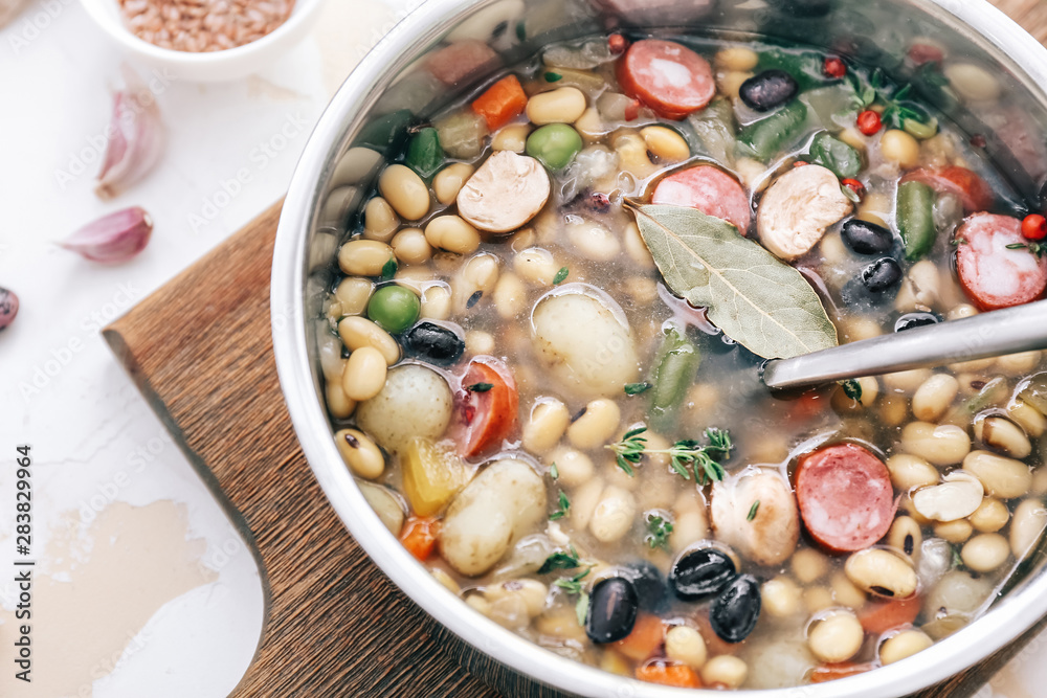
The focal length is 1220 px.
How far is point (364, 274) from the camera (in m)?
0.281
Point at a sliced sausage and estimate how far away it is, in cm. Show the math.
Position in the image: (845, 497)
Edges: (824, 448), (866, 546)
Span in the image = √((866 − 824)² + (546 − 448)²) = 107 px
Real span ≈ 2.3 cm
Depth = focal length × real span ÷ span in the image = 1220 × 2.3 ÷ 107 = 26.2 cm
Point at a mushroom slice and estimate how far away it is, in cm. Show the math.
Position in the image: (504, 193)
Edges: (462, 217), (544, 169)
Span in the image = √((544 − 462)² + (217 − 169)²) = 95 px
Real span ≈ 2.2 cm
Depth = focal length × real span ÷ span in the image = 1220 × 2.2 ÷ 95 = 28.3 cm
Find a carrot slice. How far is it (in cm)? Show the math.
Position in the image: (669, 674)
Edges: (637, 669), (700, 680)
Span in the image = √((700 − 637)² + (680 − 669)²) = 64 px
Real span ≈ 1.4 cm
Depth = focal length × real span ÷ span in the image = 1220 × 1.4 ÷ 64 = 26.7 cm
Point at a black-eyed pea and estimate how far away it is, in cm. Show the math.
Position in the image: (882, 572)
Edges: (844, 563), (917, 584)
Span in the image = √((917 − 844)² + (584 − 563)²) = 76 px
Real span ≈ 1.6 cm
Depth = focal length × real span ÷ span in the image = 1220 × 1.6 ÷ 76 = 25.7 cm
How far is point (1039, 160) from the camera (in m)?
0.284
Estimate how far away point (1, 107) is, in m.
0.341
